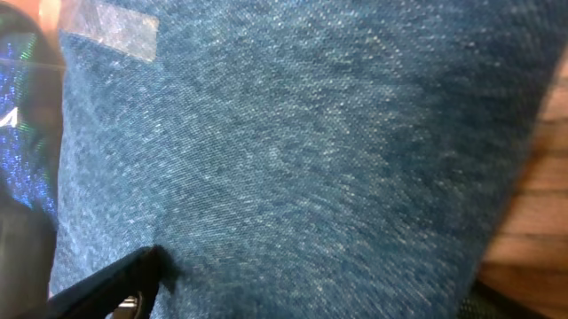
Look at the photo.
gripper aim correction toward the garment @ (300, 151) (metres):
right by 0.00 and up by 0.05
